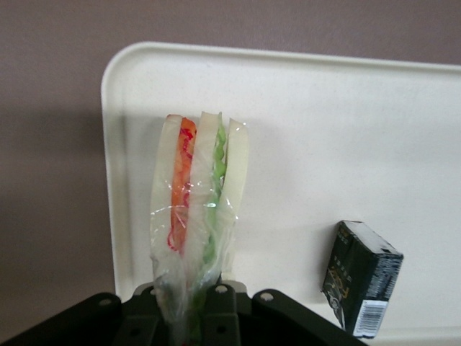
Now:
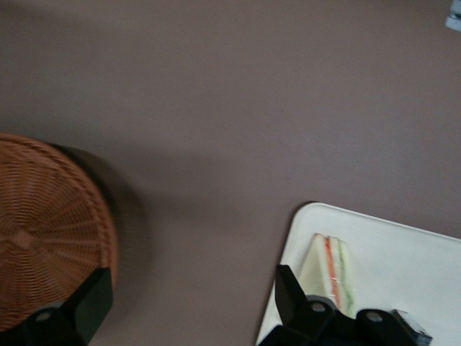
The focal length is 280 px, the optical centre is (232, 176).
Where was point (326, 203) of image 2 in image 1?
[169, 48]
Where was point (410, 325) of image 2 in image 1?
[365, 242]
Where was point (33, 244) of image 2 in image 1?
out of view
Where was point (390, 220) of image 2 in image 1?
[305, 59]
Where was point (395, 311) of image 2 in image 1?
[342, 223]
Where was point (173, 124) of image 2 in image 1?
out of view
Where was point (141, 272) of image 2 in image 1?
out of view
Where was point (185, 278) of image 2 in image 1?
out of view
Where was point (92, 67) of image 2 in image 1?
out of view
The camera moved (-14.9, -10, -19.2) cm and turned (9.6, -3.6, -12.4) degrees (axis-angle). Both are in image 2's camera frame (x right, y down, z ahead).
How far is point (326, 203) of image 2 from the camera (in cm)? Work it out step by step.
Same point in image 1: (169, 48)
Lens distortion: small
Without the rotation = (169, 48) rotated by (-9.6, 3.6, 12.4) degrees = (212, 94)
Disparity in x = 212 - 326 = -114 px
Pixels from centre = 212 - 232 = -20 px
Depth = (focal length * move right - pixels from centre * move ahead) / disparity = (280 * (-14.9) - (-20) * (-19.2)) / (-114) = (-4172 - 384) / (-114) = -4556 / (-114) = 40.0 cm
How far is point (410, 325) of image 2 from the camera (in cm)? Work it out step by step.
Same point in image 1: (365, 242)
Lens distortion: small
Without the rotation = (365, 242) rotated by (-9.6, 3.6, 12.4) degrees = (372, 329)
Disparity in x = 372 - 410 = -38 px
Pixels from centre = 372 - 232 = 140 px
Depth = (focal length * move right - pixels from centre * move ahead) / disparity = (280 * (-14.9) - 140 * (-19.2)) / (-38) = (-4172 - (-2688)) / (-38) = -1484 / (-38) = 39.1 cm
